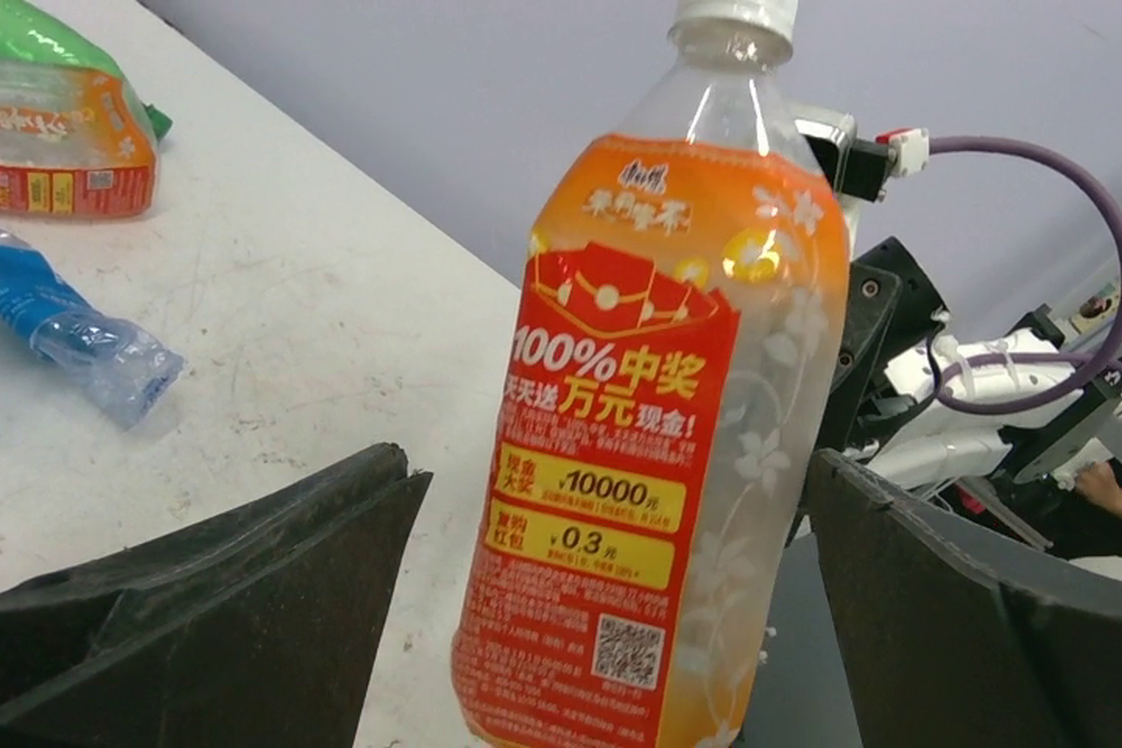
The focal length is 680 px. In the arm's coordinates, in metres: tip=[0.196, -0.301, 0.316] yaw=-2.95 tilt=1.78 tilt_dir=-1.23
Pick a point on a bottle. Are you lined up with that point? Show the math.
Bottle: at (684, 281)
Spot straight below the gripper: (605, 458)
Gap right in the picture ≈ -0.015 m, ignoring height (the point only appears right of the landing spot because of the viewpoint)
Gap up in the picture ≈ -0.005 m, ignoring height (the point only appears above the landing spot because of the viewpoint)
Picture right, in the arm's axes = (cos(yaw), sin(yaw)) = (cos(-2.95), sin(-2.95)) = (-0.982, -0.190)
Picture up, in the arm's axes = (-sin(yaw), cos(yaw)) = (0.190, -0.982)
Move = gap right × picture right + gap up × picture up = -0.015 × (-0.982, -0.190) + (-0.005) × (0.190, -0.982) = (0.014, 0.008) m
Goal = tip + move = (0.196, -0.301) + (0.014, 0.008) = (0.210, -0.293) m
Length of the move = √(0.014² + 0.008²) = 0.016 m
Lined up (within 0.02 m)? 0.016 < 0.02, so yes
